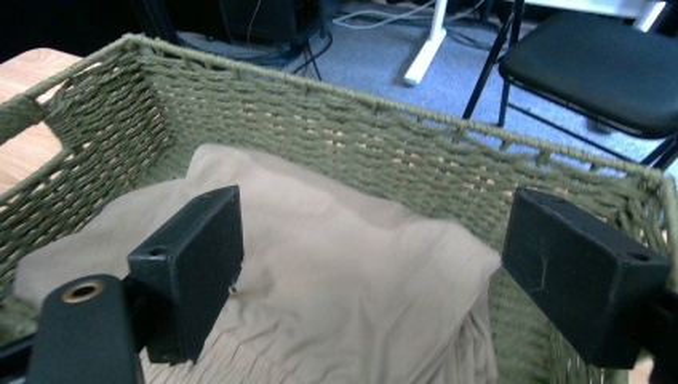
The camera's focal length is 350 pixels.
From the lens, the garment located at <336, 272> is about 248 millimeters away.
As far as I can tell, the spot at pixel <357, 69> is 1576 millimeters from the camera.
For the spot at pixel <422, 365> versus the spot at pixel <626, 301>, the deeper object is the spot at pixel <422, 365>.
Between the spot at pixel <104, 244> and the spot at pixel <221, 362>, the one that comes first in depth is the spot at pixel <221, 362>.
The 3D distance between the spot at pixel <183, 20> and the garment located at <336, 272> comes to 1738 millimeters.
In camera coordinates, the spot at pixel <183, 20> has a depth of 1587 millimeters.
The spot at pixel <389, 293> sits 219 millimeters from the camera.
